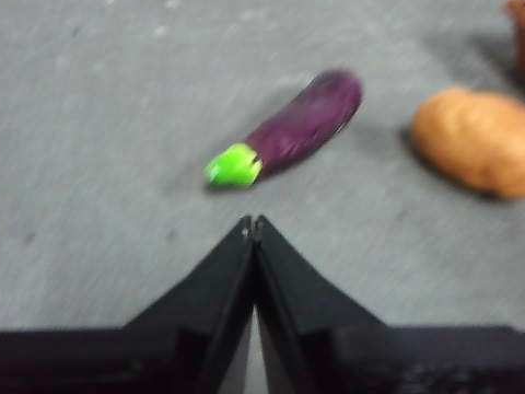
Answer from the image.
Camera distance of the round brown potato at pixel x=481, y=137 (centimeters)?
Roughly 31.7 cm.
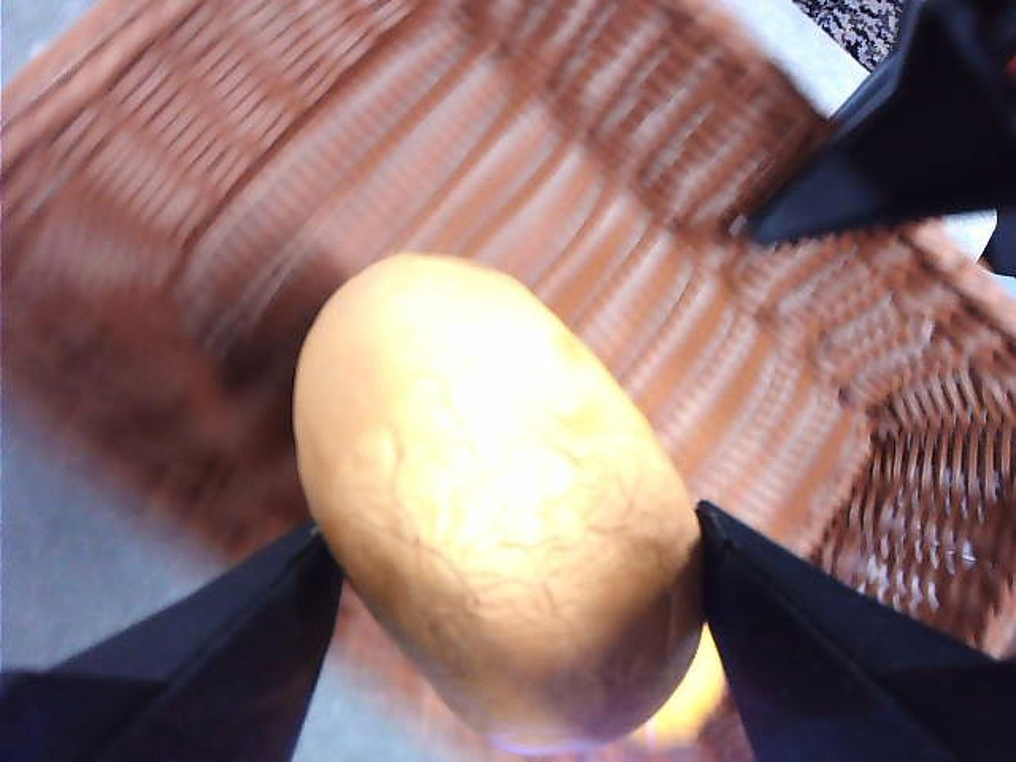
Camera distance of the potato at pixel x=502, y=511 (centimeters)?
Roughly 9.7 cm.
